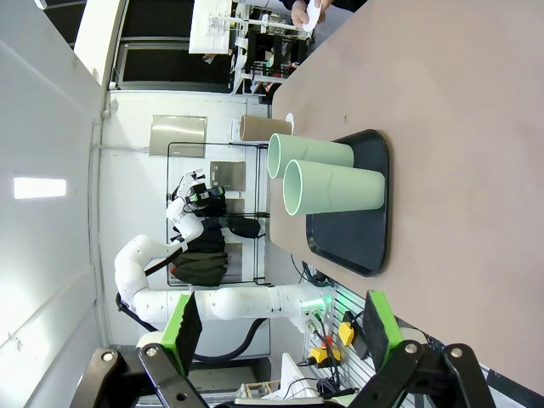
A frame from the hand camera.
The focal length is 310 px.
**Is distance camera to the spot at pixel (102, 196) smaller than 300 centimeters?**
nope

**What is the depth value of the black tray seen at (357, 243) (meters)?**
0.585 meters

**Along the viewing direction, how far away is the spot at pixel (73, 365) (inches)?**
101.6 inches

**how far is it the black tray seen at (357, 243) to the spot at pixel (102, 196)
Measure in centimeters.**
415.3 centimeters

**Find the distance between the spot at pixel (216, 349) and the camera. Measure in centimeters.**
429.3 centimeters

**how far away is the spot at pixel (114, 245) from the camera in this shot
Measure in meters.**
3.926 meters

